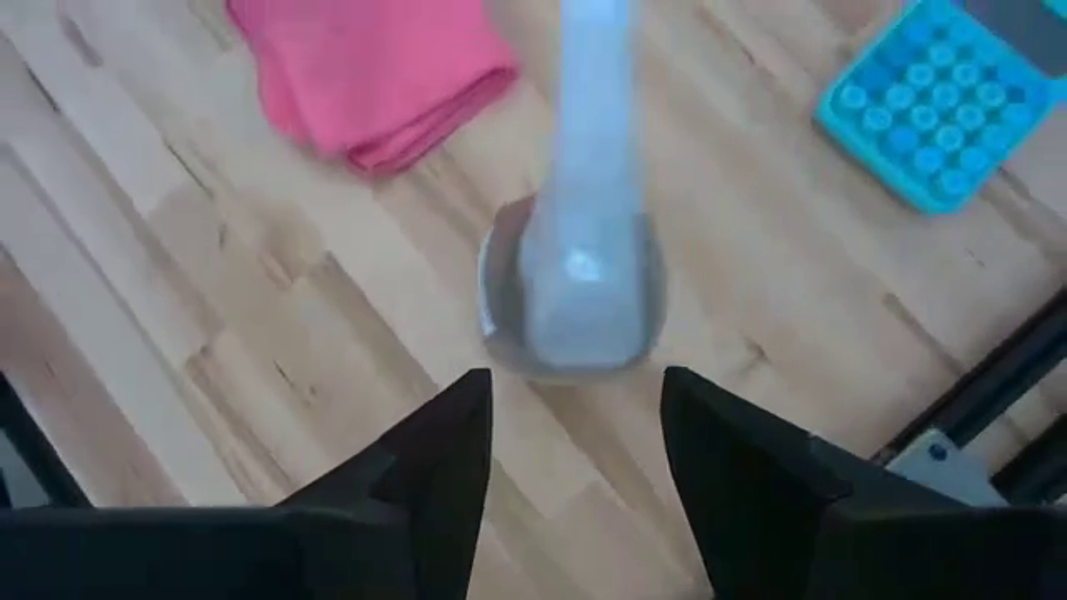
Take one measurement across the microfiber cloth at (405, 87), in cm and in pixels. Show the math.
True size ≈ 16.3 cm
Edge pixels: (259, 87), (507, 87)
Apparent size = 507 − 259 = 248 px
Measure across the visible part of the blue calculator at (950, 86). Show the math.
True size ≈ 11.1 cm
Edge pixels: (875, 172), (996, 35)
Apparent size = √((996 − 875)² + (172 − 35)²) = 183 px
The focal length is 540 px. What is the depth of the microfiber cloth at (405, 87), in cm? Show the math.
Distance from the camera = focal length × true size / apparent size = 540 × 16.3 / 248 = 35.5 cm
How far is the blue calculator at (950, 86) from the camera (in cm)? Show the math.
Distance from the camera = focal length × true size / apparent size = 540 × 11.1 / 183 = 32.8 cm
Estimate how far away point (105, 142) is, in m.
0.381
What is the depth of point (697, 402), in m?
0.088
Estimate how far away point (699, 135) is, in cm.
36.2
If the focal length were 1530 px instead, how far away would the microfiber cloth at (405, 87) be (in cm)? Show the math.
Distance from the camera = focal length × true size / apparent size = 1530 × 16.3 / 248 = 100.6 cm
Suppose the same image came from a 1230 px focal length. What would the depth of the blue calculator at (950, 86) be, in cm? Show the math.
Distance from the camera = focal length × true size / apparent size = 1230 × 11.1 / 183 = 74.6 cm
